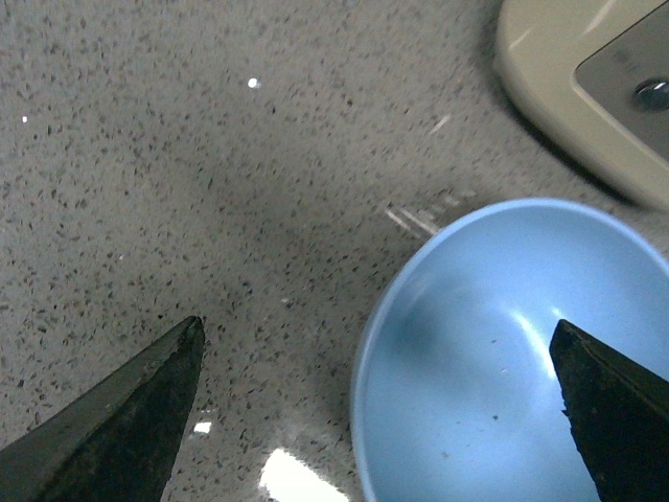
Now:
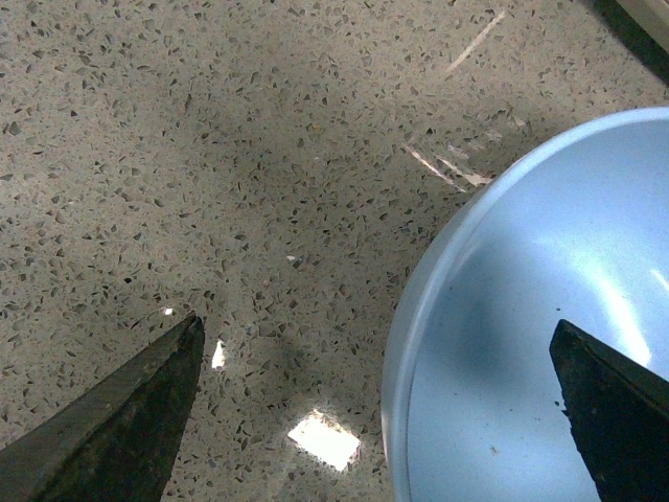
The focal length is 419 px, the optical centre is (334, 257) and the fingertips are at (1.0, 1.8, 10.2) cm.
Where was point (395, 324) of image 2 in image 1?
[360, 346]
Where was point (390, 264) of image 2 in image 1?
[361, 305]
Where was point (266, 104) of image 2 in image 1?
[267, 185]
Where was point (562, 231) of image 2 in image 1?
[490, 279]
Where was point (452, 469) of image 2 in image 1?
[410, 468]
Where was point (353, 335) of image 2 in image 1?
[332, 361]
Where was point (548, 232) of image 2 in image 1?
[479, 280]
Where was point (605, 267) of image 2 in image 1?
[525, 308]
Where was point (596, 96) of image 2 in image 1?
[516, 178]
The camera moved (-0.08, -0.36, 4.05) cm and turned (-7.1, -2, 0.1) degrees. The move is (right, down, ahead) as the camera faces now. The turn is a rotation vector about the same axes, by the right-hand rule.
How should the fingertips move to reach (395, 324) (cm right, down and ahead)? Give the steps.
Match in image 1: (360, 346)
Lens distortion: small
Corrected for the turn = (360, 346) rotated by (7.1, 2, -0.1) degrees = (374, 293)
Parallax in y = 293 - 324 = -31 px
Pixels from centre = 293 - 257 = 36 px
Depth = (focal length × move down - pixels from centre × move ahead) / parallax = (419 × (-0.36) - 36 × 4.05) / (-31) = (-150.84 - 145.8) / (-31) = -296.64 / (-31) = 9.6 cm
Right of the camera = (x - centre x) × depth / focal length = (395 - 334) × 9.6 / 419 = 1.4 cm
Down from the camera = (y - centre y) × depth / focal length = (324 - 257) × 9.6 / 419 = 1.5 cm
From the fingertips = (right, down, depth) - fingertips = (1.4, 1.5, 9.6) - (1.0, 1.8, 10.2) = (0.4, -0.3, -0.6) cm
Between the fingers? yes
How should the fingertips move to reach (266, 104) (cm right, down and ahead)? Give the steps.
Match in image 1: (267, 185)
Lens distortion: small
Corrected for the turn = (267, 185) rotated by (7.1, 2, -0.1) degrees = (280, 131)
Parallax in y = 131 - 104 = 27 px
Pixels from centre = 131 - 257 = -126 px
Depth = (focal length × move down - pixels from centre × move ahead) / parallax = (419 × (-0.36) - (-126) × 4.05) / 27 = (-150.84 - (-510.3)) / 27 = 359.46 / 27 = 13.3 cm
Right of the camera = (x - centre x) × depth / focal length = (266 - 334) × 13.3 / 419 = -2.2 cm
Down from the camera = (y - centre y) × depth / focal length = (104 - 257) × 13.3 / 419 = -4.9 cm
From the fingertips = (right, down, depth) - fingertips = (-2.2, -4.9, 13.3) - (1.0, 1.8, 10.2) = (-3.2, -6.7, 3.1) cm
Between the fingers? no
